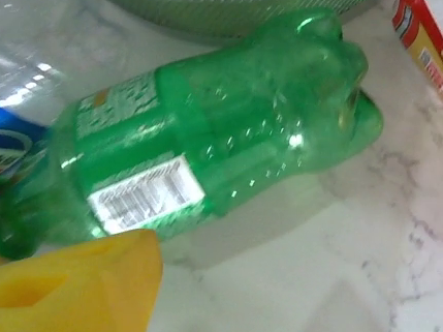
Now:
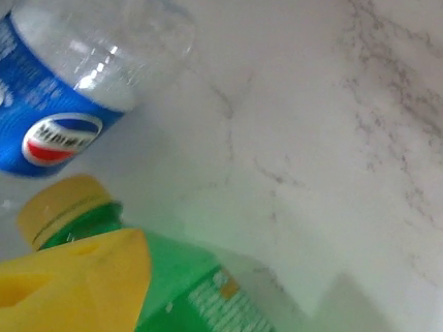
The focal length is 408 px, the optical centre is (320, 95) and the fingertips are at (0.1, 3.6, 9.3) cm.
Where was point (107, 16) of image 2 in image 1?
[32, 30]
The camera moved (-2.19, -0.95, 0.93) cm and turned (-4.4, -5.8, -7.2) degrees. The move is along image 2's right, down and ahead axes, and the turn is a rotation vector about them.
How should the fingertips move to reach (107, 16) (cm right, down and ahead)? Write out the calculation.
In image 1: (32, 30)
Lens distortion: too large to triangulate
Estimated depth ≈ 15.1 cm
Right of the camera = (x - centre x) * depth / focal length = (107 - 320) * 15.1 / 408 = -7.9 cm
Down from the camera = (y - centre y) * depth / focal length = (16 - 95) * 15.1 / 408 = -2.9 cm
From the fingertips = (right, down, depth) - fingertips = (-7.9, -2.9, 15.1) - (0.1, 3.6, 9.3) = (-8.0, -6.5, 5.8) cm
Between the fingers? no
